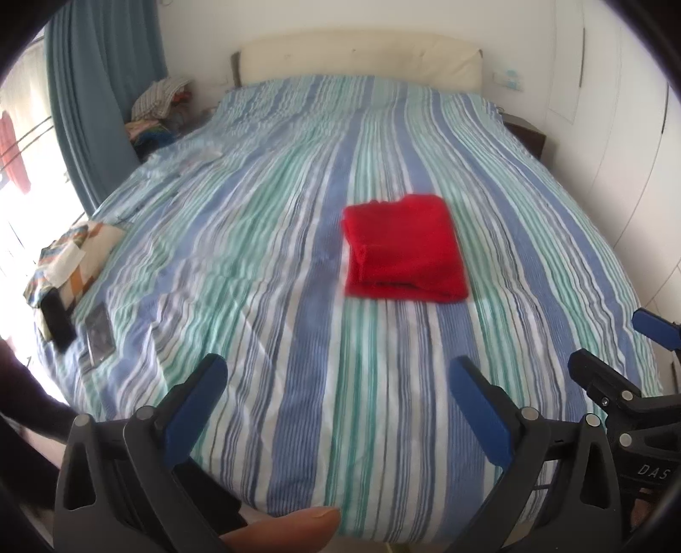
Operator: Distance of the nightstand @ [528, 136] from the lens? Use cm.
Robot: 114.9 cm
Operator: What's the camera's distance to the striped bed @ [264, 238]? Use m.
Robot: 0.487 m
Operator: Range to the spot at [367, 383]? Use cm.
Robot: 30.2 cm
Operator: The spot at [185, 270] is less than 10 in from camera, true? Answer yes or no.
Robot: No
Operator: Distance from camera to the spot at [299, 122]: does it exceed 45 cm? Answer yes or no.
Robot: Yes
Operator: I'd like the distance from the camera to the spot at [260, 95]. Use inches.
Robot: 50.5 in
